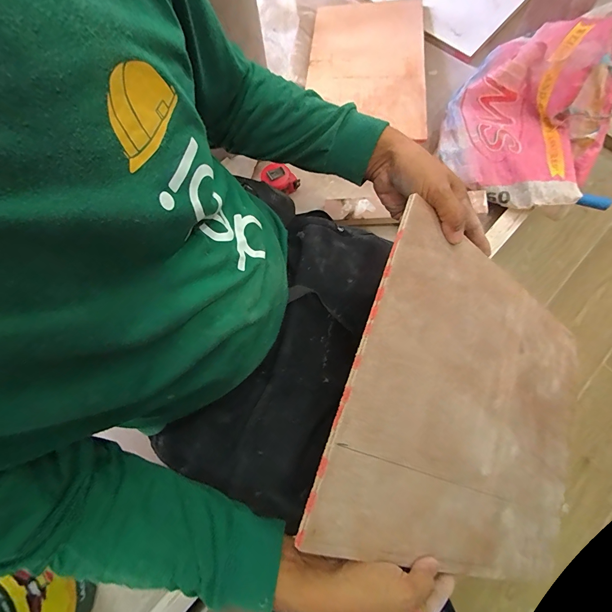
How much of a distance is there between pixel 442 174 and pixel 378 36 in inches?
23.12

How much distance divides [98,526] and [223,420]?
159mm

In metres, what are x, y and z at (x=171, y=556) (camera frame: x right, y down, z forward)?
(-0.118, 0.220, 0.294)

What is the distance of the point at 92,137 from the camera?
0.654ft

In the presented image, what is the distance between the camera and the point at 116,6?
0.641 ft

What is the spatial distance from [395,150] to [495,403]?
33.6 centimetres

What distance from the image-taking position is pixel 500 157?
24.03 inches

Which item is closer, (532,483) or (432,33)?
(532,483)

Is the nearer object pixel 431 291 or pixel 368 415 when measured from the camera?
pixel 368 415

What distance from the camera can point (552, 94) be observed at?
1.920 feet

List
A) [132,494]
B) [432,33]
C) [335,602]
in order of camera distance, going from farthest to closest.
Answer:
[432,33] → [132,494] → [335,602]

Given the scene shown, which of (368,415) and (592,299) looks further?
(592,299)

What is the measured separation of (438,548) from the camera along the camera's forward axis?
357 millimetres

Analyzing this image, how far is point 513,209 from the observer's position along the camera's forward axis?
2.015 ft

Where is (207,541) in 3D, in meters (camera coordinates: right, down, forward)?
(-0.091, 0.218, 0.310)

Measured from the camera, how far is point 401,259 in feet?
1.164

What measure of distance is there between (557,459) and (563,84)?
609 mm

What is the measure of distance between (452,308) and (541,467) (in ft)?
0.940

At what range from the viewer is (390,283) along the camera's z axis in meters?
0.347

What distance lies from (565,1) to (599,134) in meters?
0.262

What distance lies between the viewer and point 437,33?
0.787 meters

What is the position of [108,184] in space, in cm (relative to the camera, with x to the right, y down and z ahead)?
(-12.6, -7.7, 21.5)

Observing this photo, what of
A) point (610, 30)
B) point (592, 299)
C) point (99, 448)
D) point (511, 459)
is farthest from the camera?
point (592, 299)
